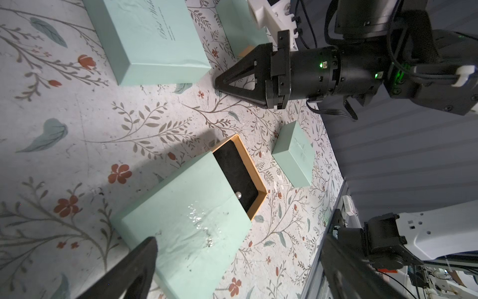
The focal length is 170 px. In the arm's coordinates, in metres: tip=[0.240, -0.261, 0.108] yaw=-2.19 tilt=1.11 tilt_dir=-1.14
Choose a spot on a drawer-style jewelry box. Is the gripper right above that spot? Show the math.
Drawer-style jewelry box: pixel (186, 227)
Where the gripper would land: (188, 240)
Offset right in the image: about -0.004 m
Offset up in the image: about 0.008 m
Image right, in the arm's axes = (cos(yaw), sin(yaw)) = (cos(-2.19), sin(-2.19)) = (-0.580, -0.814)
Image up, in the arm's axes = (-sin(yaw), cos(yaw)) = (0.814, -0.580)
Move = offset right * image right + offset up * image up = -0.004 * (-0.580, -0.814) + 0.008 * (0.814, -0.580) = (0.009, -0.001) m
Target = tip + move = (0.240, -0.261) + (0.009, -0.001) = (0.249, -0.262) m
Length of the move = sqrt(0.009^2 + (-0.001)^2) = 0.009 m
Lined up (within 0.02 m)? 0.009 < 0.02, so yes
